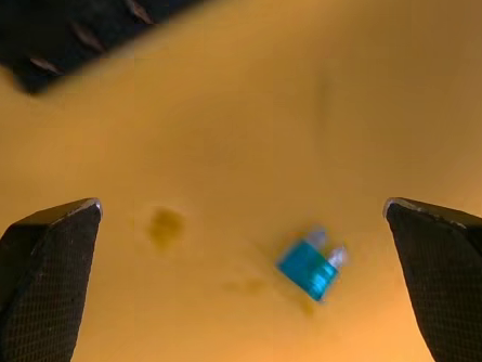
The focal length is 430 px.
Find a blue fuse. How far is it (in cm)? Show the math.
Position in the image: (309, 264)
Opposite edges: (294, 244), (335, 279)
Size in pixels = sqrt((335 - 294)^2 + (279 - 244)^2) = 54 px
True size ≈ 1.8 cm
Distance from the camera = focal length * true size / size in pixels = 430 * 1.8 / 54 = 14.3 cm
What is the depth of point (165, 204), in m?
0.13
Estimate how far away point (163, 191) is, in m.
0.13
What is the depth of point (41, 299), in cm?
6.9
